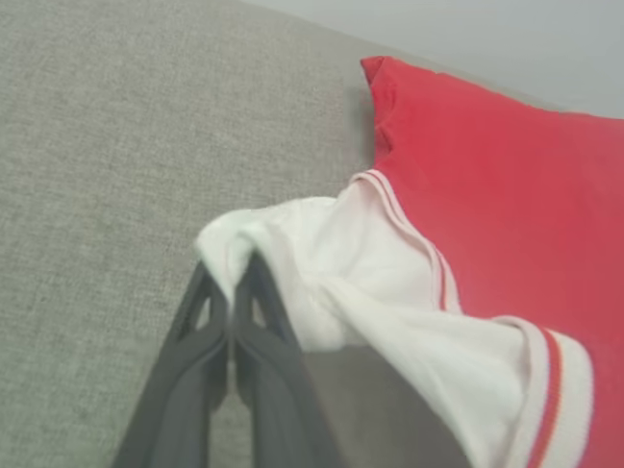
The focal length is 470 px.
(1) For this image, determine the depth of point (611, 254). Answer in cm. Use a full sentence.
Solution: Point (611, 254) sits 24 centimeters from the camera.
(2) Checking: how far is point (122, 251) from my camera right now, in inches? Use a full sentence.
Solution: The distance from the camera to point (122, 251) is 6 inches.
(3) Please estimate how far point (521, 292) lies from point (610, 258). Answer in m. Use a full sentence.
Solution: The real-world distance between point (521, 292) and point (610, 258) is approximately 0.07 meters.
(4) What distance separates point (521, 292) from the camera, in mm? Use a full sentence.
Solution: The depth of point (521, 292) is 204 millimeters.
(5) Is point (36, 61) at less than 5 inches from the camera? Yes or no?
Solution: no
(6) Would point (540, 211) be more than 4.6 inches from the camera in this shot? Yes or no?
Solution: yes
